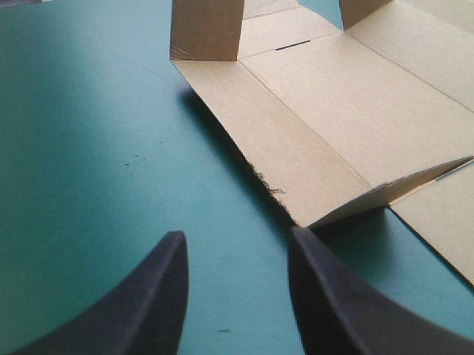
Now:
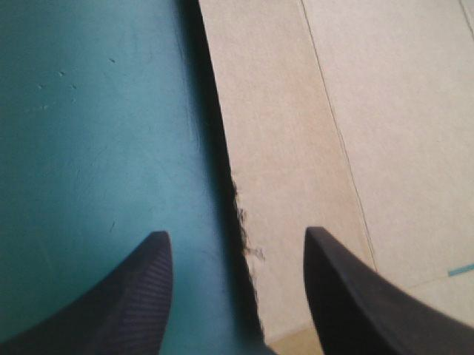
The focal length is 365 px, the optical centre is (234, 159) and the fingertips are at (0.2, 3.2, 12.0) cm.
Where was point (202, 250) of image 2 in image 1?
[249, 212]
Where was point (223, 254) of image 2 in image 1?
[263, 210]
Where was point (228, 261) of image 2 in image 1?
[266, 209]
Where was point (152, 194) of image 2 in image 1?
[206, 194]
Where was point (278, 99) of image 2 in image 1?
[262, 121]
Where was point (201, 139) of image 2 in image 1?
[225, 160]
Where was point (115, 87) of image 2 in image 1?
[167, 152]
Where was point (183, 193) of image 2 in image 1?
[225, 188]
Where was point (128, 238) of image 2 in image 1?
[200, 218]
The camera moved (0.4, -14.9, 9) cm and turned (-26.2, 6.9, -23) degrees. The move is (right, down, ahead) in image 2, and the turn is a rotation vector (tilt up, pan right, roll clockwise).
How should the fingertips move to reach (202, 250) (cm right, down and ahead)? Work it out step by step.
Same point in image 1: (249, 212)
Lens distortion: small
Corrected for the turn = (249, 212) rotated by (26.2, -6.9, 23) degrees = (217, 38)
Disparity in y = 38 - 250 = -212 px
Pixels from centre = 38 - 159 = -121 px
Depth = (focal length × move down - pixels from centre × move ahead) / disparity = (365 × (-14.9) - (-121) × 9) / (-212) = (-5438.5 - (-1089)) / (-212) = -4349.5 / (-212) = 20.5 cm
Right of the camera = (x - centre x) × depth / focal length = (202 - 234) × 20.5 / 365 = -1.8 cm
Down from the camera = (y - centre y) × depth / focal length = (250 - 159) × 20.5 / 365 = 5.1 cm
Offset = (right, down, depth) - fingertips = (-1.8, 5.1, 20.5) - (0.2, 3.2, 12.0) = (-2.0, 1.9, 8.5) cm
Would closing now pinch that exact spot? no
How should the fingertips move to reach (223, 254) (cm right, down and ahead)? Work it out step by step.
Same point in image 1: (263, 210)
Lens distortion: small
Corrected for the turn = (263, 210) rotated by (26.2, -6.9, 23) degrees = (231, 42)
Disparity in y = 42 - 254 = -212 px
Pixels from centre = 42 - 159 = -117 px
Depth = (focal length × move down - pixels from centre × move ahead) / disparity = (365 × (-14.9) - (-117) × 9) / (-212) = (-5438.5 - (-1053)) / (-212) = -4385.5 / (-212) = 20.7 cm
Right of the camera = (x - centre x) × depth / focal length = (223 - 234) × 20.7 / 365 = -0.6 cm
Down from the camera = (y - centre y) × depth / focal length = (254 - 159) × 20.7 / 365 = 5.4 cm
Offset = (right, down, depth) - fingertips = (-0.6, 5.4, 20.7) - (0.2, 3.2, 12.0) = (-0.8, 2.2, 8.7) cm
Would closing now pinch that exact spot? no
